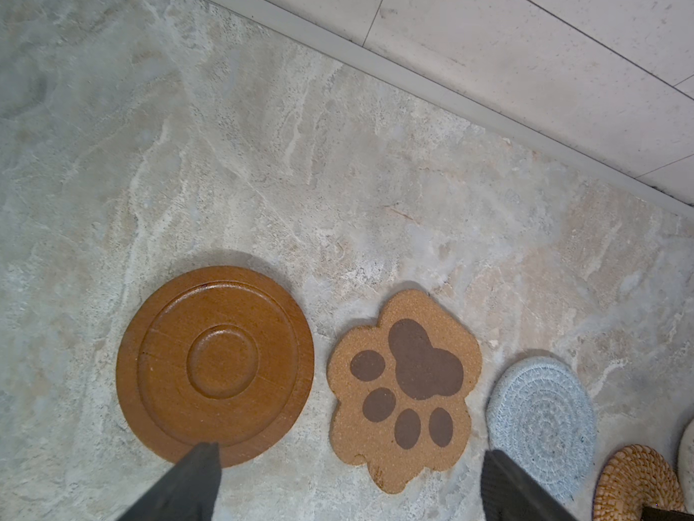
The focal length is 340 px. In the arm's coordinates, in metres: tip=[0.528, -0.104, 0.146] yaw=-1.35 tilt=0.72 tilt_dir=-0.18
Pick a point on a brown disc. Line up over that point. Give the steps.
Brown disc: at (215, 358)
Going straight down, the gripper lands at: (291, 383)
Error right in the picture ≈ -0.046 m
Error up in the picture ≈ 0.015 m
Picture right, in the arm's axes = (cos(yaw), sin(yaw)) = (cos(-1.35), sin(-1.35)) = (0.219, -0.976)
Picture up, in the arm's axes = (-sin(yaw), cos(yaw)) = (0.976, 0.219)
Move = error right * picture right + error up * picture up = -0.046 * (0.219, -0.976) + 0.015 * (0.976, 0.219) = (0.005, 0.048) m
Target = tip + move = (0.528, -0.104) + (0.005, 0.048) = (0.533, -0.056) m
Distance to move = sqrt(0.005^2 + 0.048^2) = 0.048 m
Lined up to begin with (within 0.02 m)? 0.048 >= 0.02, so no
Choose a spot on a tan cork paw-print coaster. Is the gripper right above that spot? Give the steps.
Tan cork paw-print coaster: at (402, 367)
Going straight down, the gripper lands at: (291, 383)
Error right in the picture ≈ 0.078 m
Error up in the picture ≈ 0.007 m
Picture right, in the arm's axes = (cos(yaw), sin(yaw)) = (cos(-1.35), sin(-1.35)) = (0.219, -0.976)
Picture up, in the arm's axes = (-sin(yaw), cos(yaw)) = (0.976, 0.219)
Move = error right * picture right + error up * picture up = 0.078 * (0.219, -0.976) + 0.007 * (0.976, 0.219) = (0.024, -0.075) m
Target = tip + move = (0.528, -0.104) + (0.024, -0.075) = (0.552, -0.179) m
Distance to move = sqrt(0.024^2 + (-0.075)^2) = 0.079 m
Lined up (within 0.02 m)? 0.079 >= 0.02, so no
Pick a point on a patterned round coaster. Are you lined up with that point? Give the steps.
Patterned round coaster: at (539, 413)
Going straight down, the gripper lands at: (291, 383)
Error right in the picture ≈ 0.199 m
Error up in the picture ≈ -0.030 m
Picture right, in the arm's axes = (cos(yaw), sin(yaw)) = (cos(-1.35), sin(-1.35)) = (0.219, -0.976)
Picture up, in the arm's axes = (-sin(yaw), cos(yaw)) = (0.976, 0.219)
Move = error right * picture right + error up * picture up = 0.199 * (0.219, -0.976) + (-0.030) * (0.976, 0.219) = (0.014, -0.201) m
Target = tip + move = (0.528, -0.104) + (0.014, -0.201) = (0.542, -0.305) m
Distance to move = sqrt(0.014^2 + (-0.201)^2) = 0.201 m
Lined up (within 0.02 m)? 0.201 >= 0.02, so no
